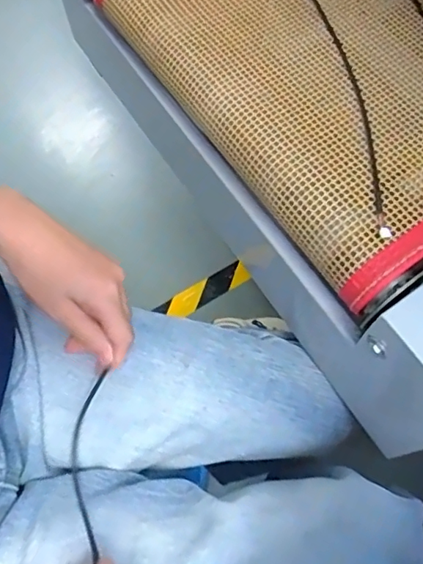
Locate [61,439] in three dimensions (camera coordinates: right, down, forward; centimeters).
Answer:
(-11.1, 11.6, 41.2)

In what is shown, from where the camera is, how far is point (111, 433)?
42.2cm

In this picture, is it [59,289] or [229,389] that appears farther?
[229,389]

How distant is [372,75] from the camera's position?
16.72 inches

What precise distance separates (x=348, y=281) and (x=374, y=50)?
0.22m

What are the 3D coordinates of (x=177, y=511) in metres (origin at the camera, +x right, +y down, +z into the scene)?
(-0.024, 0.169, 0.410)

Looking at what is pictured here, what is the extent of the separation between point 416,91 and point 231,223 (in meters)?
0.20

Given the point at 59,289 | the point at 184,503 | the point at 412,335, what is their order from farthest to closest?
the point at 184,503
the point at 59,289
the point at 412,335

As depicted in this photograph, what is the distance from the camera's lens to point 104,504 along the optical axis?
1.307 ft

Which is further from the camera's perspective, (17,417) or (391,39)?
(391,39)

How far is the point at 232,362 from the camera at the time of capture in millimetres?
466

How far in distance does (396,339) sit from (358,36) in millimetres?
283

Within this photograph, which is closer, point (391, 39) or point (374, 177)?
point (374, 177)

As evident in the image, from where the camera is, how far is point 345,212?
0.37 m

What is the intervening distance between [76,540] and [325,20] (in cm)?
45.1

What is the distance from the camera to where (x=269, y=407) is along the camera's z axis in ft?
1.52

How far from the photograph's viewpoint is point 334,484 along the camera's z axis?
1.490 feet

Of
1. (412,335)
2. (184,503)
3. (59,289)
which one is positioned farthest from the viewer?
(184,503)

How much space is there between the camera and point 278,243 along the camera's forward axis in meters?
0.43

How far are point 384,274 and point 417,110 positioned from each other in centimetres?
15.5

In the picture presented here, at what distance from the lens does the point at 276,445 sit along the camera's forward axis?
478mm

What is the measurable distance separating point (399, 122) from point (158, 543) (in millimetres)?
359

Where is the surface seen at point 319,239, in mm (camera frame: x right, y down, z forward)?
(79, -31, 375)
